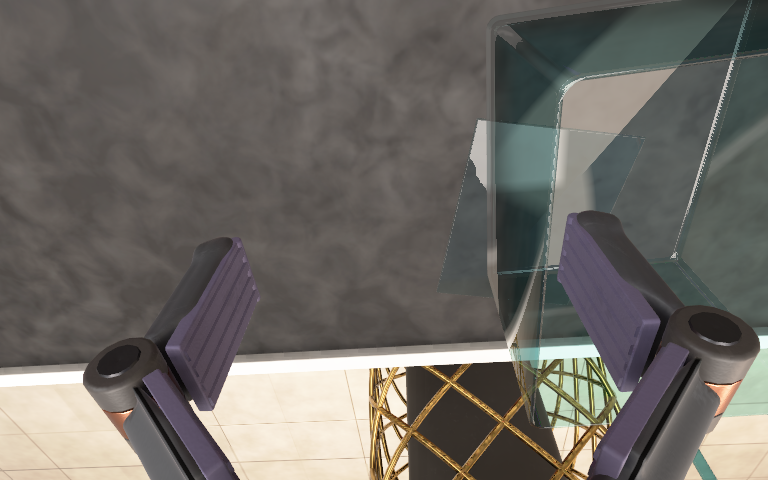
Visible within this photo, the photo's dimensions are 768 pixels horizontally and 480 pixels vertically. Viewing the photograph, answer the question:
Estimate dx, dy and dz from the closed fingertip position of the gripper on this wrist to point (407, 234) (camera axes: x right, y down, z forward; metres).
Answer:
(0.018, -0.011, 0.310)

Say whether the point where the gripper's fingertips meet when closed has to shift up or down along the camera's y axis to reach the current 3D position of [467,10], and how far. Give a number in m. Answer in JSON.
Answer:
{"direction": "up", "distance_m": 0.179}

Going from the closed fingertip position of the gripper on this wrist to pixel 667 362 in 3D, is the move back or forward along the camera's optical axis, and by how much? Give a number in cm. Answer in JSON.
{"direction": "back", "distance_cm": 5.5}

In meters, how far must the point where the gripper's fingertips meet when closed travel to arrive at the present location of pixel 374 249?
0.32

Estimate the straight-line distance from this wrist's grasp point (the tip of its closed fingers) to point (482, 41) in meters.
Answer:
0.27

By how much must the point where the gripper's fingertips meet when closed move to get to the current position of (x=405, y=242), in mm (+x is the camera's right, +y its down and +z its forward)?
(16, -2, 316)

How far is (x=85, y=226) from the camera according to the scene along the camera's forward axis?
0.45 metres

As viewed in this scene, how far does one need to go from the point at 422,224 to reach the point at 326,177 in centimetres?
10.7

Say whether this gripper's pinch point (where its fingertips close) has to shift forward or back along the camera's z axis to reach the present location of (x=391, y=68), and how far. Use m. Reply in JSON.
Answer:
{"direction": "forward", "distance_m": 0.218}

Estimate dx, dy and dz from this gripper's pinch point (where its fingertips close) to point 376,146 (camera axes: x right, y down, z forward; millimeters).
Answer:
(-13, -89, 257)

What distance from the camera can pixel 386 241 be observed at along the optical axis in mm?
452

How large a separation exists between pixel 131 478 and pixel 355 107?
2.54 meters

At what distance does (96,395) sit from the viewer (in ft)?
0.29

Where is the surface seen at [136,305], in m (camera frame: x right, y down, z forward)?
(-0.290, 0.077, 0.509)

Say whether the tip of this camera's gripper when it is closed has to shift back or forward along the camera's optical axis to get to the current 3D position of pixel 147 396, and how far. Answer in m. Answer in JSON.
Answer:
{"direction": "back", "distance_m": 0.050}

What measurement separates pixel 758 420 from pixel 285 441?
201.2 centimetres

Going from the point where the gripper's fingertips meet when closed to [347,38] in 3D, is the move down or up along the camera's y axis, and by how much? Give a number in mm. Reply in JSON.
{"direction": "up", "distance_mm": 163}

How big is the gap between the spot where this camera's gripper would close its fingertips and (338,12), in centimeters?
26.8

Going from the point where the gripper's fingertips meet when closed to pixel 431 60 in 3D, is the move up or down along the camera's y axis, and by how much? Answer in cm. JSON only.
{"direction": "up", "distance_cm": 14.9}

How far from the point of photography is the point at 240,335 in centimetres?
12.7
